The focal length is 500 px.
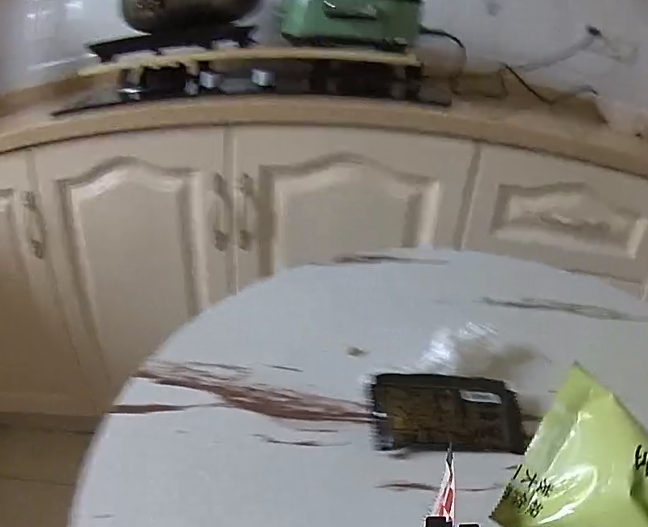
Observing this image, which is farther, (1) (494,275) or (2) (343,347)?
(1) (494,275)

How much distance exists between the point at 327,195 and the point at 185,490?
0.651 meters

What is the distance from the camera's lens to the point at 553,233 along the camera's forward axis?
837 millimetres

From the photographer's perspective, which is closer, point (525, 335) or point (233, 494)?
point (233, 494)

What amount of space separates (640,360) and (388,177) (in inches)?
21.27

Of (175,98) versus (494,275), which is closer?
(494,275)

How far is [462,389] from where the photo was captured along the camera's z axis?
0.292m

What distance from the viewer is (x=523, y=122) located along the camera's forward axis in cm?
81.9

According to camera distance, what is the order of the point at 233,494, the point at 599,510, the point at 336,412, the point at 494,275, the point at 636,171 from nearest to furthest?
the point at 599,510 < the point at 233,494 < the point at 336,412 < the point at 494,275 < the point at 636,171

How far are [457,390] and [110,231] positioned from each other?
0.794 metres

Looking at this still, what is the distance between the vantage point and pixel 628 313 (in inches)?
16.69

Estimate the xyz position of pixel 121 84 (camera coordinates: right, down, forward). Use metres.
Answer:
(-0.472, -0.428, 1.038)

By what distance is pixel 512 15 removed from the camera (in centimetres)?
115.2

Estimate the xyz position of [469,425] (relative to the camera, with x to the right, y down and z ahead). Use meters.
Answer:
(0.083, 0.093, 0.271)

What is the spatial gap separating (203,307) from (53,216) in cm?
36.3

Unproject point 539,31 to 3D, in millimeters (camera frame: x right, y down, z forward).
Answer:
(505, -652, 1157)

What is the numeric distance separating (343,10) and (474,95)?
0.422 metres

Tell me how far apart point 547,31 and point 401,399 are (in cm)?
123.9

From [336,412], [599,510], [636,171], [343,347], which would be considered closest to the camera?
[599,510]

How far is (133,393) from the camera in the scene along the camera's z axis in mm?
309

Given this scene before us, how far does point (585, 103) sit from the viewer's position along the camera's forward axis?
117.4 cm

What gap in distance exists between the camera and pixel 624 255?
0.835 metres

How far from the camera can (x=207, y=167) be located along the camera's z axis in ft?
2.744
